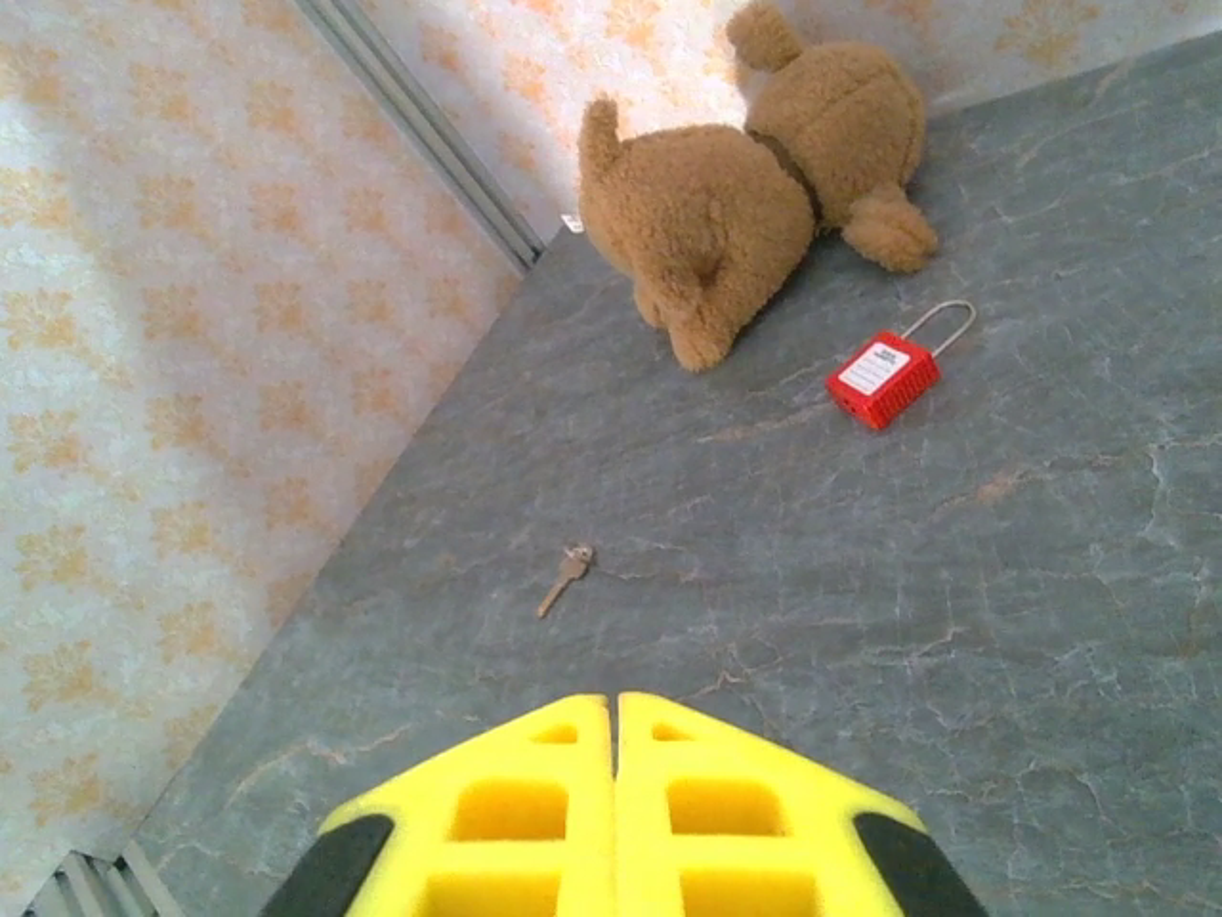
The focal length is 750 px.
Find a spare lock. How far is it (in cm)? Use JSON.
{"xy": [884, 377], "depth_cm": 39.1}
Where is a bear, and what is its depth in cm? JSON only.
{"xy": [736, 180], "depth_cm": 46.5}
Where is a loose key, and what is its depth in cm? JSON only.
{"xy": [566, 574], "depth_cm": 46.5}
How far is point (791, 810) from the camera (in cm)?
6.6
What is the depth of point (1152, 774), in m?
0.240
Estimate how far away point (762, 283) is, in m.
0.492
